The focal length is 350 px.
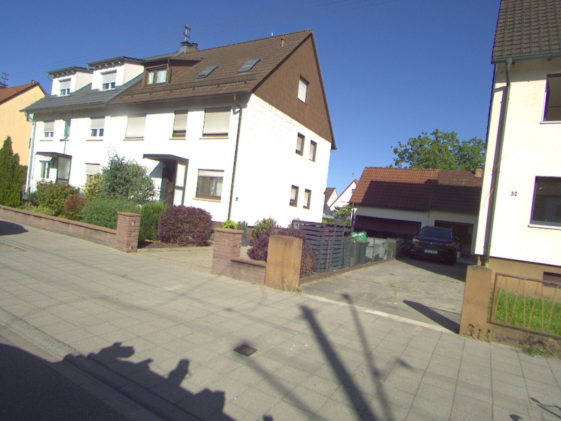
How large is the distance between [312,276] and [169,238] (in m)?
5.38

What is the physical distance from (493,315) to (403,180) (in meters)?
20.7

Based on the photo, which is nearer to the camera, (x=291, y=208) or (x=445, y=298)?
(x=445, y=298)

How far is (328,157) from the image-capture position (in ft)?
71.9

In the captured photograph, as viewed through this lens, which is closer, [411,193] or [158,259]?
[158,259]

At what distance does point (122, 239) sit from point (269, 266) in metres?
4.51

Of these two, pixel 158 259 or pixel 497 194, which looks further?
pixel 497 194

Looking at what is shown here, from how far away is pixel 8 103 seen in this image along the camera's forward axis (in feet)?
103

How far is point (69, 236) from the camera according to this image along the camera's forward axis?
10.2 metres

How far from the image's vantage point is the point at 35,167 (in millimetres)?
23551

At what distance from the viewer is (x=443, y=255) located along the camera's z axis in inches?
588

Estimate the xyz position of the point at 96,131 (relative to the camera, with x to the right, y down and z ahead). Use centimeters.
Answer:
(-1085, -450, 2035)

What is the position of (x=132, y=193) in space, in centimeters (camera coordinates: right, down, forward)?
(-553, -59, 1284)

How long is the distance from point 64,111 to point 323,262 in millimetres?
20677

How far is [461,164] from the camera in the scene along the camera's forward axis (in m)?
40.2

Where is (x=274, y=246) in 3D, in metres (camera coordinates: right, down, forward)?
(-0.12, 0.65, 6.59)

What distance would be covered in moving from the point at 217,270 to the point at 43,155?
19.8 meters

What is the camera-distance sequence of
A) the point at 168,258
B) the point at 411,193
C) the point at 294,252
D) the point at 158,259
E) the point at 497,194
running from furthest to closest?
the point at 411,193 → the point at 497,194 → the point at 168,258 → the point at 158,259 → the point at 294,252

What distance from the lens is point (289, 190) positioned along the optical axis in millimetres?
18038

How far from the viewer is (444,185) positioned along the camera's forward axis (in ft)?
77.8

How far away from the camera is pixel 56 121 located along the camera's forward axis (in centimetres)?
2244

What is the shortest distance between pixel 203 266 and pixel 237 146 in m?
7.47

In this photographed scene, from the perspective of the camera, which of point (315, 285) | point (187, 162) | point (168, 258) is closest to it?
point (315, 285)
